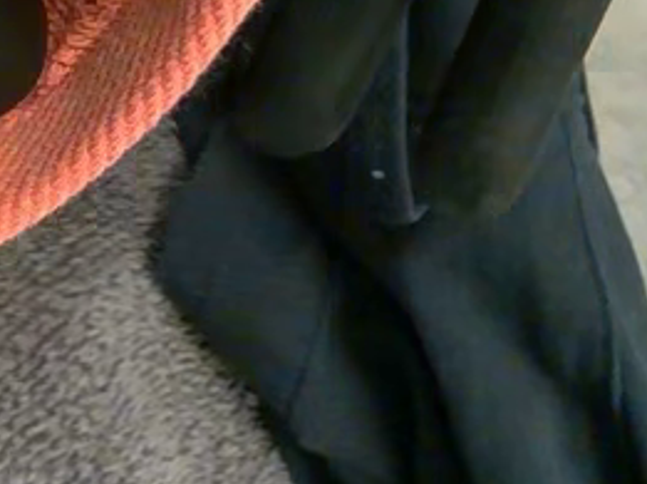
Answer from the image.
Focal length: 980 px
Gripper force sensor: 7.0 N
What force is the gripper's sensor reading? 7.0 N
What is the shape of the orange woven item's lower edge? It is a smooth curve.
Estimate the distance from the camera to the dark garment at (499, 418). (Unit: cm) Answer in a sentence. From the viewpoint of this photo, the dark garment at (499, 418) is 17.3 centimeters away.
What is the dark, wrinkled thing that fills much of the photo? Dark fabric, probably a garment
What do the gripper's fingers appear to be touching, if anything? The dark fabric
